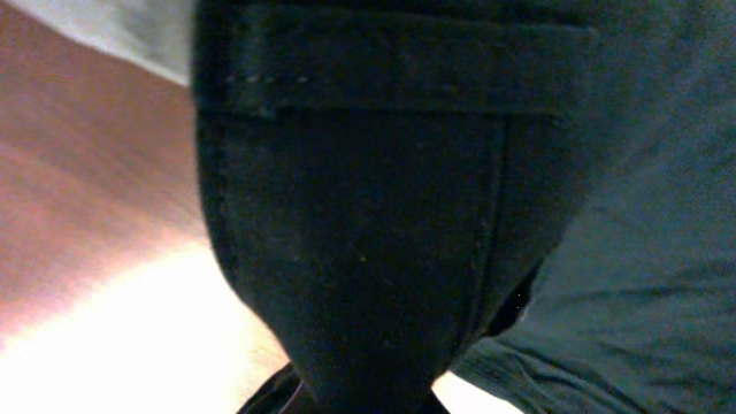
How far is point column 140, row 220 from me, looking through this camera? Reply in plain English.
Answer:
Point column 140, row 220 has a depth from the camera of 0.363 meters.
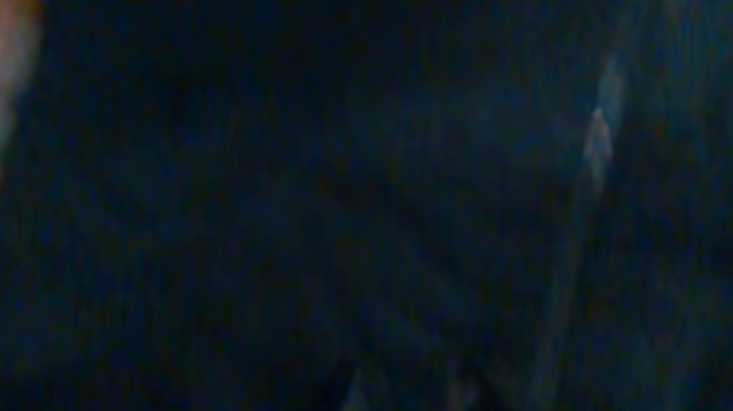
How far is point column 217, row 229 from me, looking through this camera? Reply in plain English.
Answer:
Point column 217, row 229 has a depth from the camera of 0.229 meters.
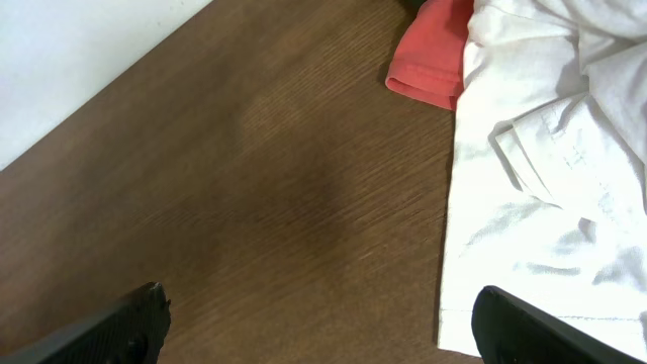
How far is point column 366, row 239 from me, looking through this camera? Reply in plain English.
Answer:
Point column 366, row 239 has a depth from the camera of 0.206 meters.
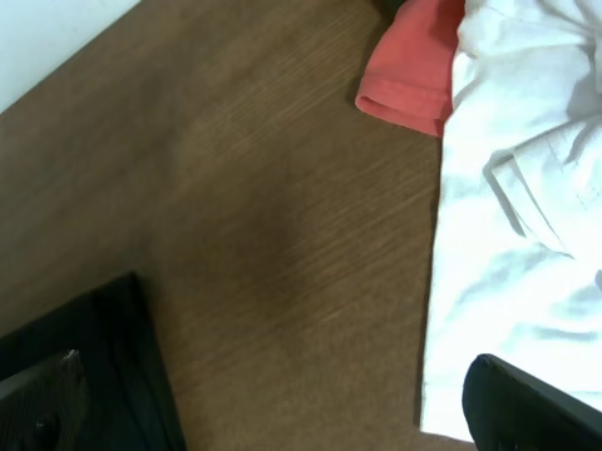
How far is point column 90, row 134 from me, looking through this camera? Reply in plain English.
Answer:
Point column 90, row 134 has a depth from the camera of 0.273 meters.
